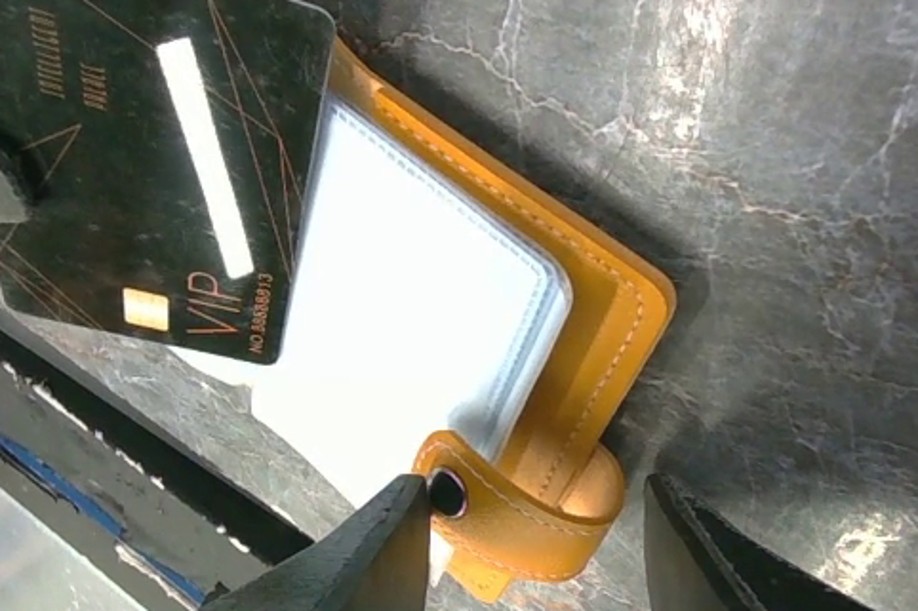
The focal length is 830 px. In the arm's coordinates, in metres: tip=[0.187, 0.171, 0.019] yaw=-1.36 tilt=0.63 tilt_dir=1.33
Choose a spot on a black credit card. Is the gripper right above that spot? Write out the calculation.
Black credit card: at (147, 67)
Spot straight below the gripper: (538, 489)
Gap right in the image: about -0.060 m
Gap up in the image: about 0.069 m
Image right, in the arm's axes = (cos(yaw), sin(yaw)) = (cos(-1.36), sin(-1.36)) = (0.209, -0.978)
Image up, in the arm's axes = (-sin(yaw), cos(yaw)) = (0.978, 0.209)
Move = gap right * image right + gap up * image up = -0.060 * (0.209, -0.978) + 0.069 * (0.978, 0.209) = (0.055, 0.073) m
Goal = tip + move = (0.187, 0.171) + (0.055, 0.073) = (0.242, 0.244) m
Distance to move = sqrt(0.055^2 + 0.073^2) = 0.091 m
Lined up (within 0.02 m)? 0.091 >= 0.02, so no
